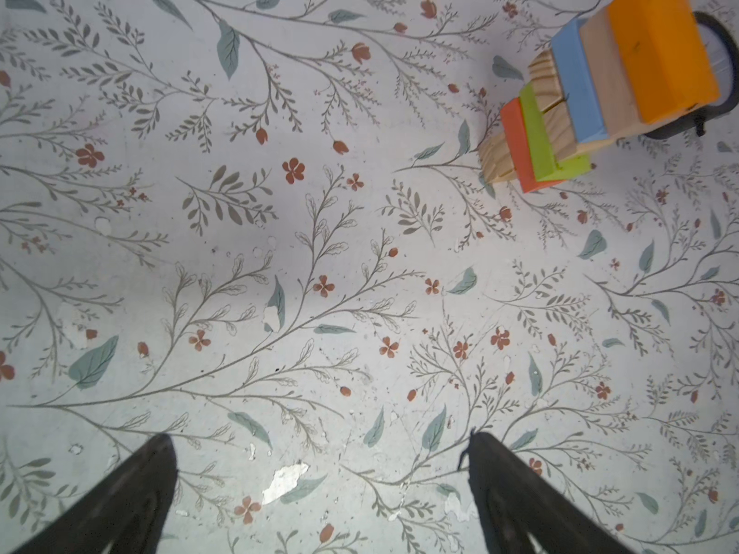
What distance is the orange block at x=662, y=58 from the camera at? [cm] 15.8 centimeters
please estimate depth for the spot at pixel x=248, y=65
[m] 0.211 meters
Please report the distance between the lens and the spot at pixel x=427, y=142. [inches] 10.0 inches
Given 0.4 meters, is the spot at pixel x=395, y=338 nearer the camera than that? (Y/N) Y
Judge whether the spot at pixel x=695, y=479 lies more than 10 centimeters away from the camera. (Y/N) Y
